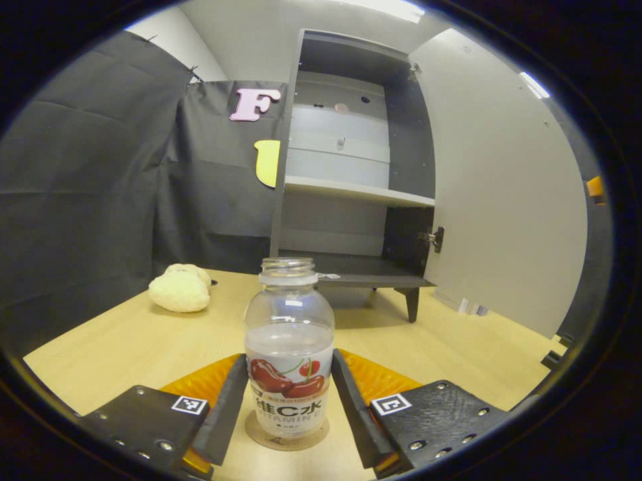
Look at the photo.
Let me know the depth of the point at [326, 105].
approximately 69.3 cm
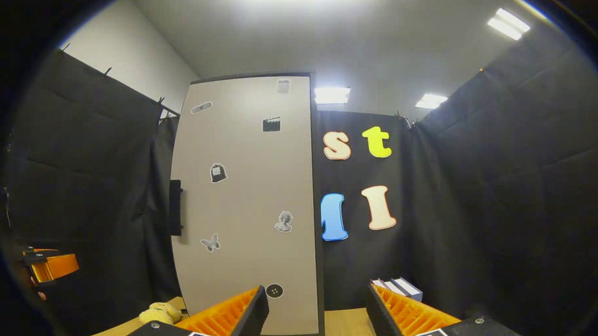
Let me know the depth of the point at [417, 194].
approximately 113.3 cm
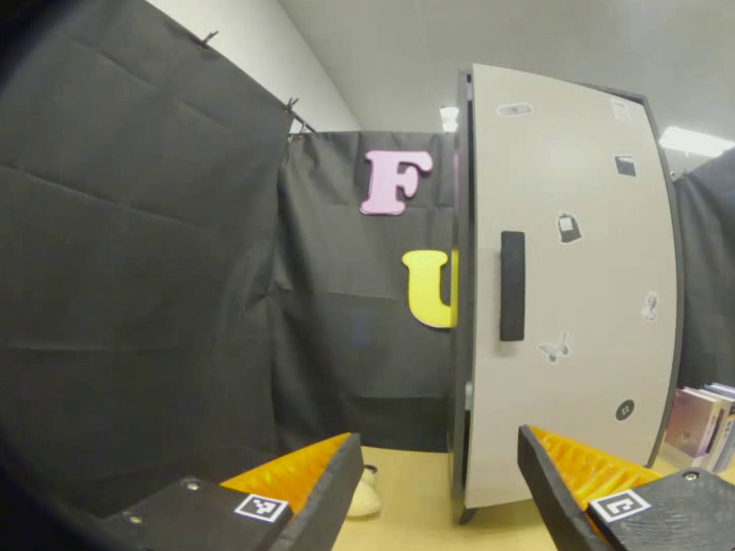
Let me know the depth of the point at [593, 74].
approximately 193.5 cm
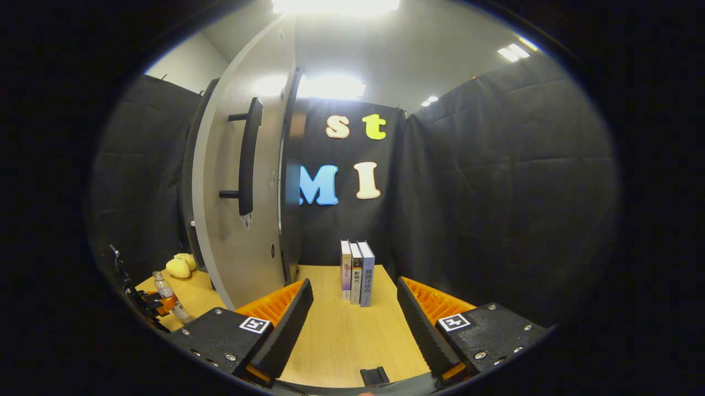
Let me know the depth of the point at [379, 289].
approximately 70.1 cm
